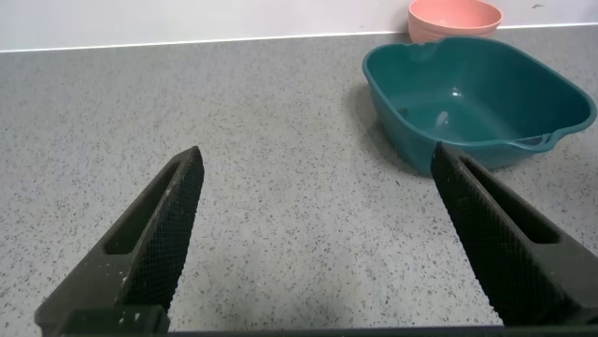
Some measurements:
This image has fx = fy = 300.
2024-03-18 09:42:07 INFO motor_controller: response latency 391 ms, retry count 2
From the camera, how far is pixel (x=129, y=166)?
Estimated at 36.1 cm.
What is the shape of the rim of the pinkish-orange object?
Its rim is round.
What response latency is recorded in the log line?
The recorded response latency is 391 ms.
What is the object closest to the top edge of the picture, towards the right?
It is a pinkish-orange container, resembling a bowl or cup.
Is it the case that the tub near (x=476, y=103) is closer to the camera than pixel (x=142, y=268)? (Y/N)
N.
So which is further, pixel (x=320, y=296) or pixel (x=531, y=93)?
Pixel (x=531, y=93) is deeper.
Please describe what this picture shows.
The picture shows a speckled grey surface with a teal open container and a pinkish-orange round container towards the upper right, viewed between two dark gripper fingers.
